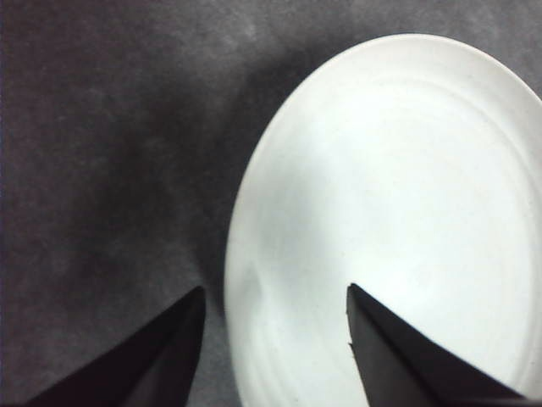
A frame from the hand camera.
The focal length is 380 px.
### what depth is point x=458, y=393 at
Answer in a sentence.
The distance between the lens and point x=458, y=393 is 6.8cm.

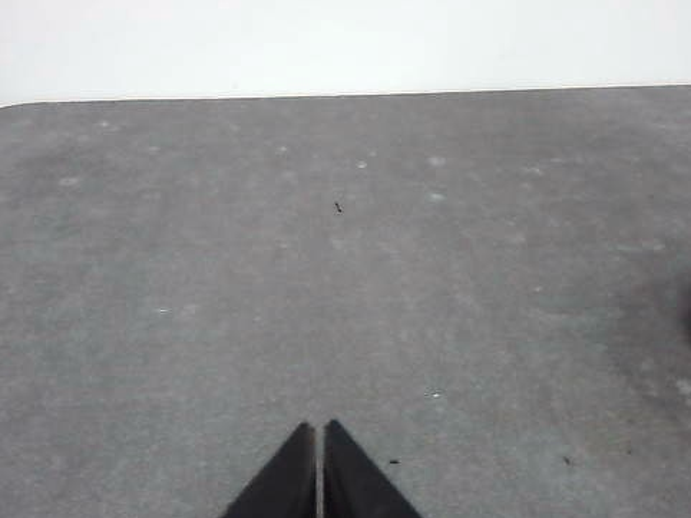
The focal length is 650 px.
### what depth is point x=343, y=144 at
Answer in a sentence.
The distance between the lens and point x=343, y=144 is 59.6cm.

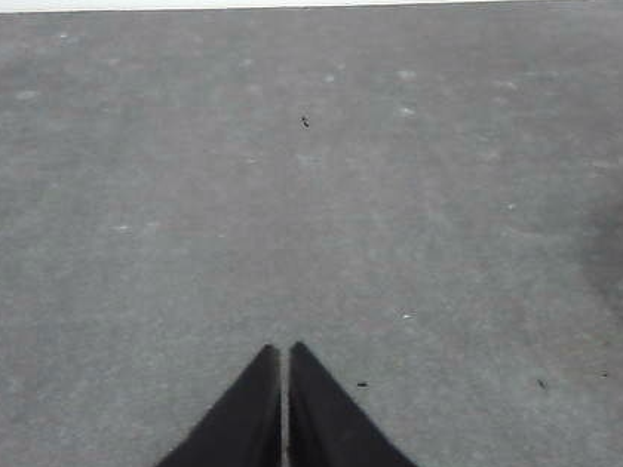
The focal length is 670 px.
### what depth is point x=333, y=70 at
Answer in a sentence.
The distance between the lens and point x=333, y=70 is 55.8cm.

